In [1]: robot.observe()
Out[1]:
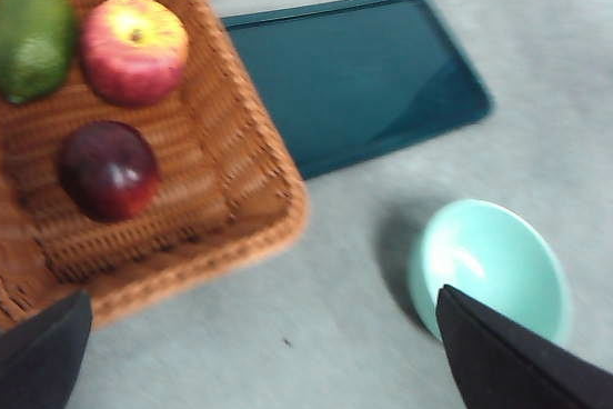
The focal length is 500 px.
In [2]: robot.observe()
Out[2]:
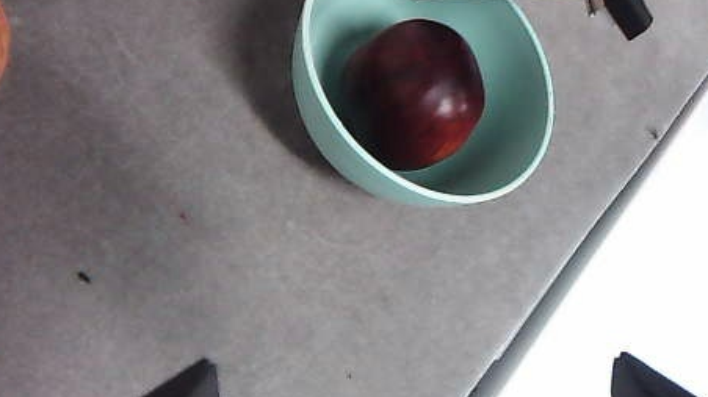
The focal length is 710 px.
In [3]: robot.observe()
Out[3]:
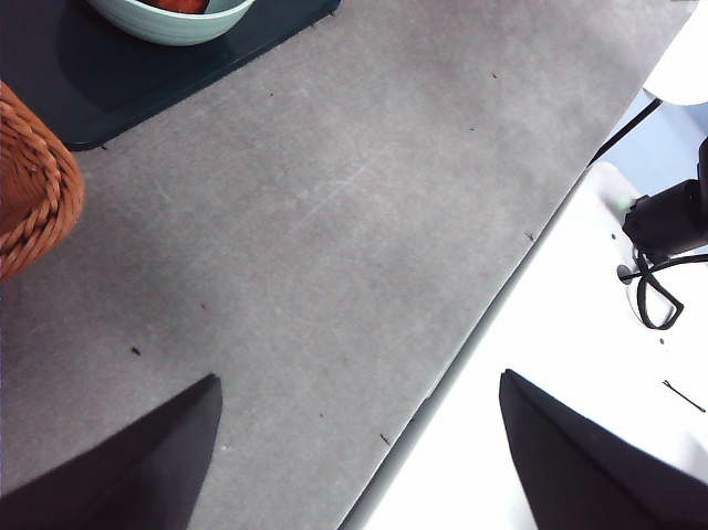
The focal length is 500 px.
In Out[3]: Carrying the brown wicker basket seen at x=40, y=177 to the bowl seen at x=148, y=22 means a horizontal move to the right in the frame.
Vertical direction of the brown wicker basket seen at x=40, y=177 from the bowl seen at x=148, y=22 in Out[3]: down
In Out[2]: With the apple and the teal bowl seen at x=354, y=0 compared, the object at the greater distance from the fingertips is the teal bowl.
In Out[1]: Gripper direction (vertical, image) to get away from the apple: down.
